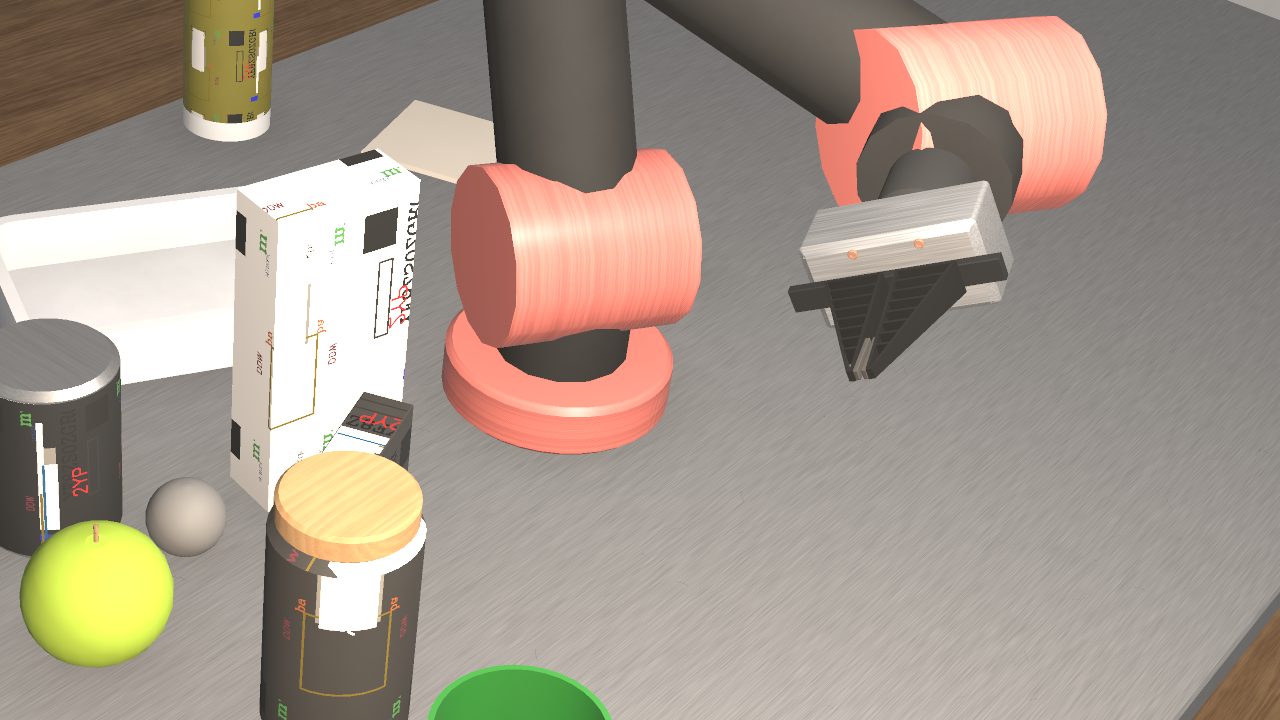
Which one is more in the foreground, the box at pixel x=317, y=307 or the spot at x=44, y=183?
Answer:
box at pixel x=317, y=307
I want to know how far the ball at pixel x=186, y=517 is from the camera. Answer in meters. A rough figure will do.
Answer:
1.04
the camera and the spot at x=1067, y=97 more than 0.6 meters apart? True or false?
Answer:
true
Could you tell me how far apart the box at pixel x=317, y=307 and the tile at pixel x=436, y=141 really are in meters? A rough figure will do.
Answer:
0.45
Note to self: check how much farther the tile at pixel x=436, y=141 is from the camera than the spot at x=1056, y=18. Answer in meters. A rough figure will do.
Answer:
0.39
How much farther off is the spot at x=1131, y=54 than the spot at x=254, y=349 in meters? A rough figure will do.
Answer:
0.74
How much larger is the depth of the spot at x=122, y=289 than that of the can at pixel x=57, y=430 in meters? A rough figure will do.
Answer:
0.26
